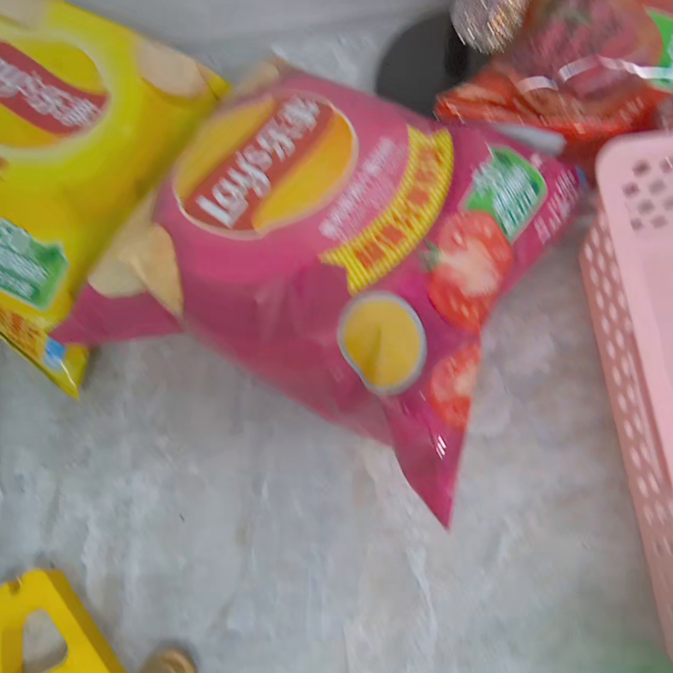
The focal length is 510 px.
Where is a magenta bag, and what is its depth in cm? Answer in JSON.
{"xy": [333, 264], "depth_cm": 22.0}
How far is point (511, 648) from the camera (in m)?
0.274
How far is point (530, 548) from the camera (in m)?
0.287
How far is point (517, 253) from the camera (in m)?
0.244
